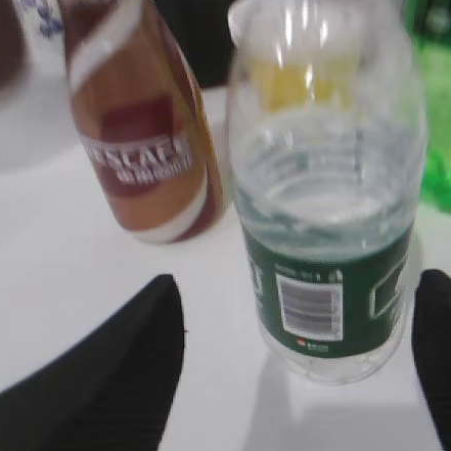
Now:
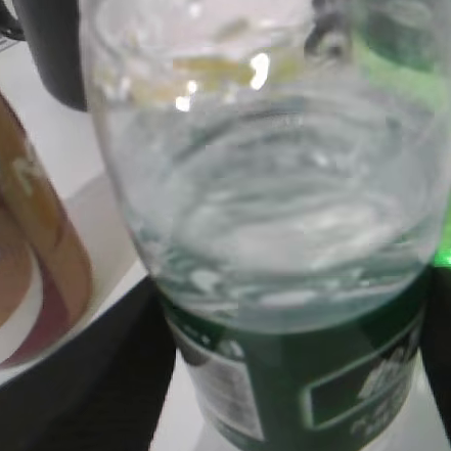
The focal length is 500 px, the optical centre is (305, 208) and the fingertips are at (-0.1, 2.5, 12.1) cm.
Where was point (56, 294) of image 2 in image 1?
[210, 196]
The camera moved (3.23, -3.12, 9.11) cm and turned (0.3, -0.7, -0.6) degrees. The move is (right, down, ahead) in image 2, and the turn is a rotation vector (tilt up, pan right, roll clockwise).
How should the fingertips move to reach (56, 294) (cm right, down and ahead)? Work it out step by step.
Same point in image 1: (210, 196)
Lens distortion: small
Corrected for the turn = (210, 196) rotated by (-0.3, 0.7, 0.6) degrees = (216, 198)
Disparity in x = 216 - 56 = 160 px
Pixels from centre = 216 - 305 = -89 px
Depth = (focal length * move right - pixels from centre * move ahead) / disparity = (500 * 3.23 - (-89) * 9.11) / 160 = (1615 - (-810.79)) / 160 = 2425.79 / 160 = 15.2 cm
Right of the camera = (x - centre x) * depth / focal length = (56 - 305) * 15.2 / 500 = -7.6 cm
Down from the camera = (y - centre y) * depth / focal length = (294 - 208) * 15.2 / 500 = 2.6 cm
Offset = (right, down, depth) - fingertips = (-7.6, 2.6, 15.2) - (-0.1, 2.5, 12.1) = (-7.5, 0.1, 3.1) cm
Between the fingers? no
